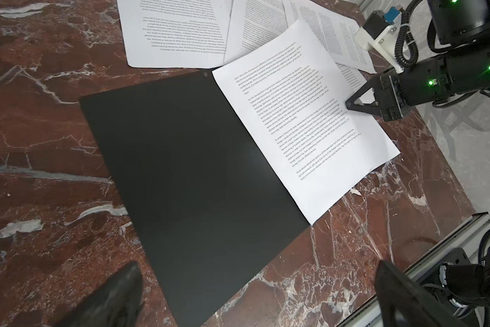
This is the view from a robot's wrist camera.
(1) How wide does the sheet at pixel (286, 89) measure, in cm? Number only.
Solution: 32.1
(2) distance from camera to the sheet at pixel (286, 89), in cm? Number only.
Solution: 47.6
